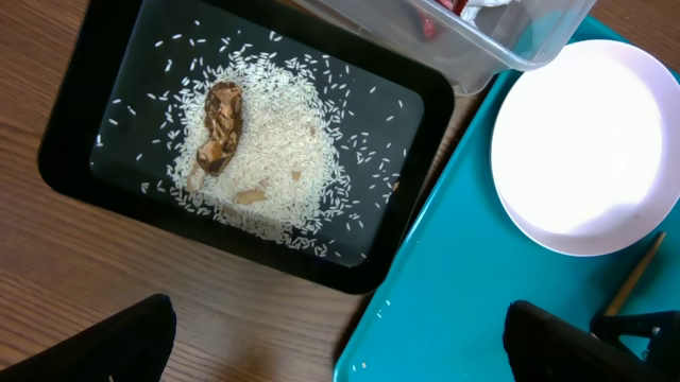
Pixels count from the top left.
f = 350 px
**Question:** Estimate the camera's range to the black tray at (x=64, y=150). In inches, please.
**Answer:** 10.2 inches

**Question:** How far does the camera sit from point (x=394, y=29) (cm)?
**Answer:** 28.7 centimetres

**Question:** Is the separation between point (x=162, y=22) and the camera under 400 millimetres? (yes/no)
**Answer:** Yes

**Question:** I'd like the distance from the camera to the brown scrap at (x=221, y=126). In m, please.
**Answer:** 0.264 metres

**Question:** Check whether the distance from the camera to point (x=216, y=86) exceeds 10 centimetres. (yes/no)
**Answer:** Yes

